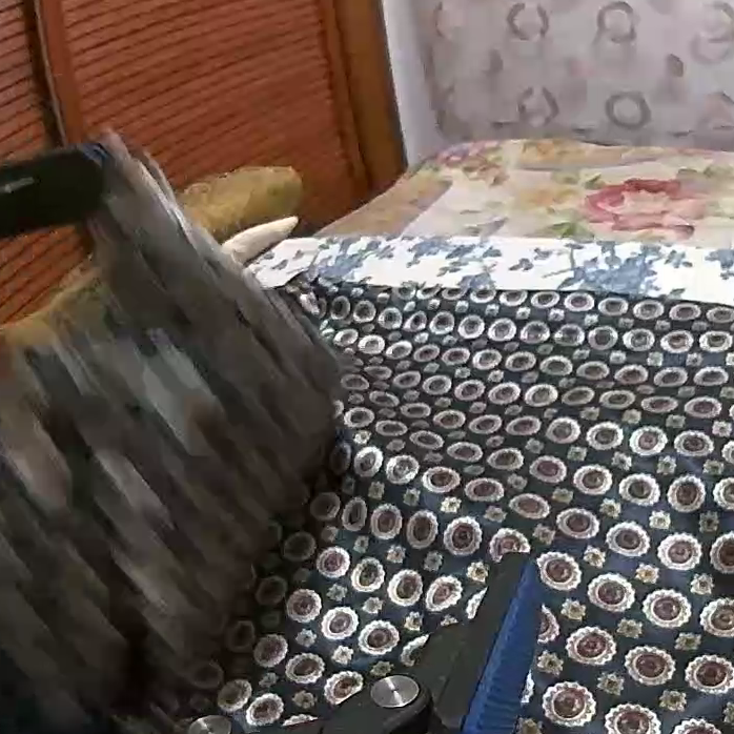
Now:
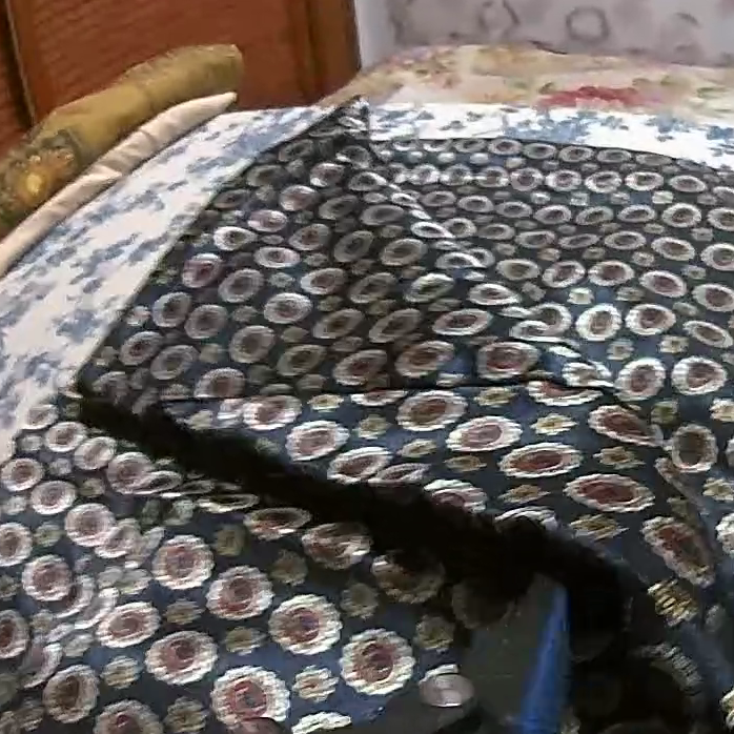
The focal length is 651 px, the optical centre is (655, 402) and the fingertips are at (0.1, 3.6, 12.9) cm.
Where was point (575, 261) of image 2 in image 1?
[658, 427]
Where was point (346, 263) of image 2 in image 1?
[429, 428]
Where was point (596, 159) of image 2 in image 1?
[668, 316]
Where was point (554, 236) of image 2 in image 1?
[634, 396]
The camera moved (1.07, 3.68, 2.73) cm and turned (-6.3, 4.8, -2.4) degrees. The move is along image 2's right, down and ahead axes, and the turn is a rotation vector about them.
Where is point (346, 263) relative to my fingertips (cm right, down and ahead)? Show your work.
In image 1: (429, 428)
Lens distortion: too large to triangulate
Depth ≈ 20.7 cm
Right of the camera ≈ -10.9 cm
Down from the camera ≈ -4.9 cm
Offset = (right, down, depth) − fingertips = (-10.9, -4.9, 20.7) − (0.1, 3.6, 12.9) = (-11.0, -8.5, 7.8) cm
Would closing now pinch that exact spot? no
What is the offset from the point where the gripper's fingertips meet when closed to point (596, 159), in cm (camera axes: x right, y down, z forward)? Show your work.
In image 1: (668, 316)
Lens distortion: too large to triangulate
Depth ≈ 31.3 cm
Right of the camera ≈ -3.0 cm
Down from the camera ≈ -12.4 cm
Offset = (right, down, depth) − fingertips = (-3.0, -12.4, 31.3) − (0.1, 3.6, 12.9) = (-3.1, -16.0, 18.4) cm
Would closing now pinch that exact spot? no
